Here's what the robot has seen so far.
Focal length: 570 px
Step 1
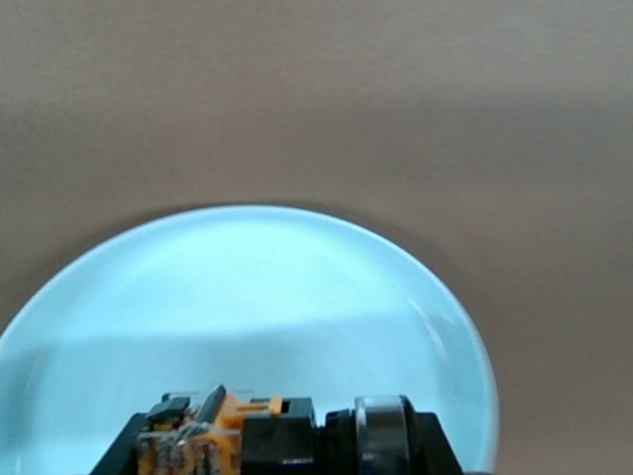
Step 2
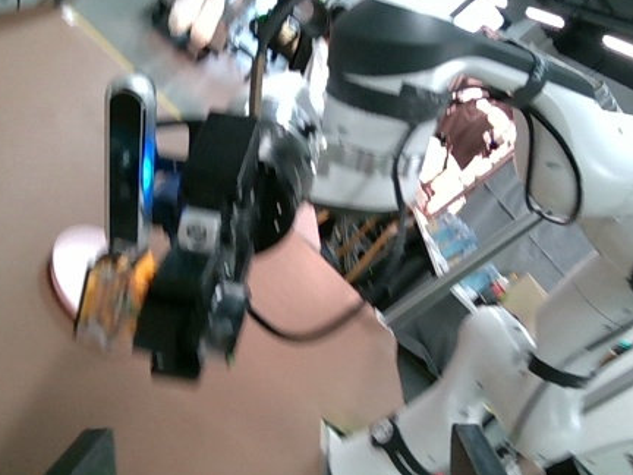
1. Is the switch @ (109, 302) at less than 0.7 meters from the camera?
Yes
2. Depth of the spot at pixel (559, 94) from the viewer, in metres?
0.523 meters
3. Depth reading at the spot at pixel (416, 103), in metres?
0.486 meters
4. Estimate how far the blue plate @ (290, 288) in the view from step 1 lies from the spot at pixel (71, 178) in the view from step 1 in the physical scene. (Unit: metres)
0.083 meters
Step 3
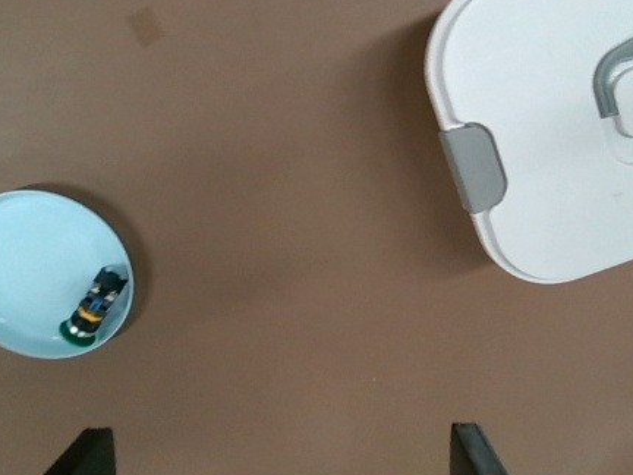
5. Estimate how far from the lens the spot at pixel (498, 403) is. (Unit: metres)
0.659 meters
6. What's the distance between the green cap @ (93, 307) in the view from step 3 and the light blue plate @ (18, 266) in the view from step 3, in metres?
0.099 meters
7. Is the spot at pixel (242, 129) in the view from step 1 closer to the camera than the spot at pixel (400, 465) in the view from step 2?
Yes
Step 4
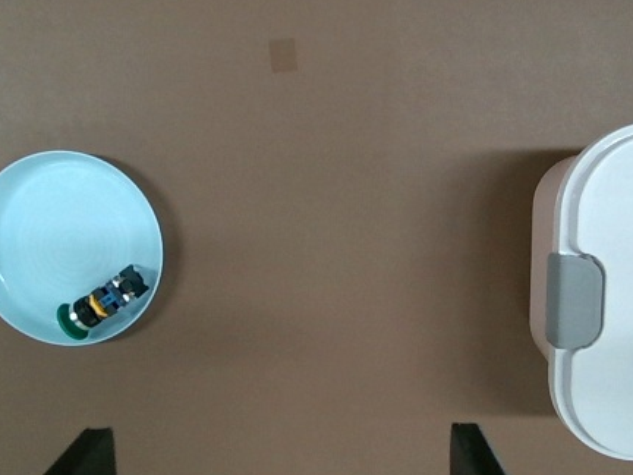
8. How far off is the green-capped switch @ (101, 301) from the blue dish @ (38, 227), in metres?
0.104 meters
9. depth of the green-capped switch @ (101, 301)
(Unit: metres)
0.516 meters
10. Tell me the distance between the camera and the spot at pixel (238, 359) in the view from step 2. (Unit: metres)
1.002 meters
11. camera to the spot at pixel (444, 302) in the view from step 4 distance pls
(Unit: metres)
0.543 meters
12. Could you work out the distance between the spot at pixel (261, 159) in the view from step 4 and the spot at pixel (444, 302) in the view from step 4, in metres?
0.221 meters
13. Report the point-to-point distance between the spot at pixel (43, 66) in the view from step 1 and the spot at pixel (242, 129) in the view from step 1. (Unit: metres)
0.065 meters
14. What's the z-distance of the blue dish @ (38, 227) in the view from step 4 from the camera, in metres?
0.547 meters
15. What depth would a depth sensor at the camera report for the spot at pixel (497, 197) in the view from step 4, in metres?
0.526 meters
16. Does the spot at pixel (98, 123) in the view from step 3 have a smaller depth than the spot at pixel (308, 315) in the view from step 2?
Yes
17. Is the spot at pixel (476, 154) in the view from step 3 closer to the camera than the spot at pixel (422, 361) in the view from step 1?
No
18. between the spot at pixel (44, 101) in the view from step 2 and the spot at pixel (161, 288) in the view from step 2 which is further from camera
The spot at pixel (44, 101) in the view from step 2
